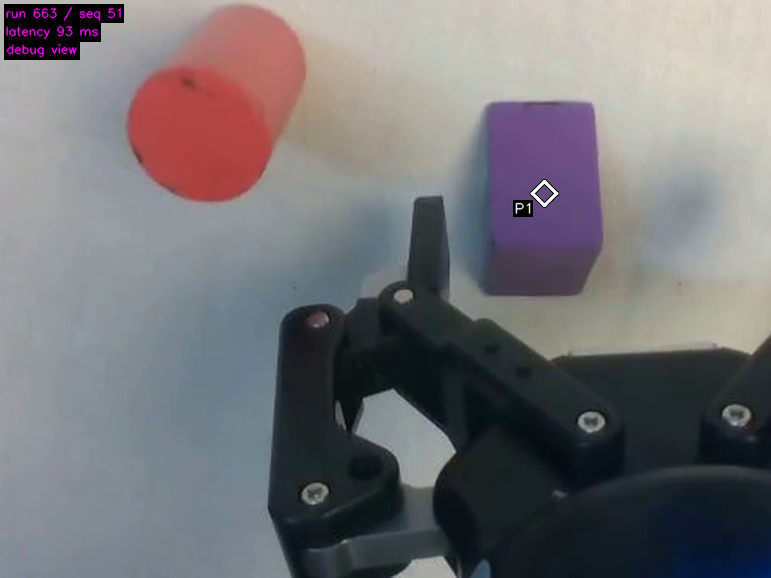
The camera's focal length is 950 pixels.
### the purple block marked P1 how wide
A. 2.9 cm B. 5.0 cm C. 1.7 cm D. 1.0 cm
A.

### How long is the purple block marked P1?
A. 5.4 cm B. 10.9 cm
A.

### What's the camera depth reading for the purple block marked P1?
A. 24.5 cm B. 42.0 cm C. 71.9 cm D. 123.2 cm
A.

